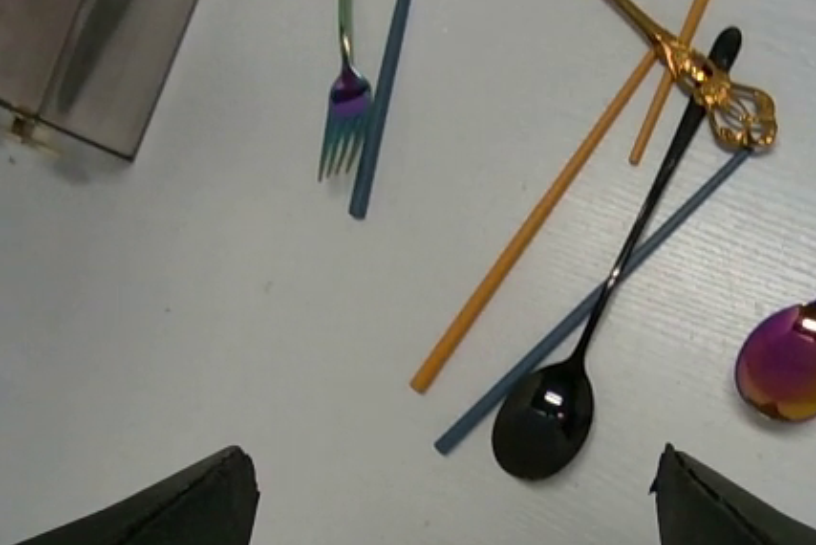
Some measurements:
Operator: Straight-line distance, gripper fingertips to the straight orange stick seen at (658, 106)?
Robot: Approximately 9.2 in
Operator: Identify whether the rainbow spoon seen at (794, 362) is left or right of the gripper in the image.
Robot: Right
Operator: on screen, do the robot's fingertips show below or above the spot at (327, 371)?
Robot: Below
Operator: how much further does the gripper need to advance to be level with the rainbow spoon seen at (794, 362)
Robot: Approximately 4.1 in
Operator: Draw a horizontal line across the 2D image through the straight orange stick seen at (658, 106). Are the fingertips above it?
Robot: No
